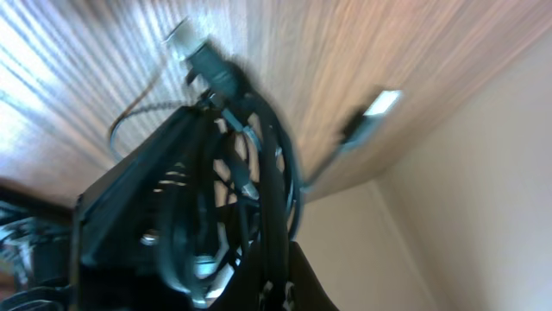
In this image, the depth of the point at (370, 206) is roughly 100.2 cm.
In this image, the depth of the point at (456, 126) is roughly 62.8 cm.
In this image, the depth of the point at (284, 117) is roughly 37.0 cm.
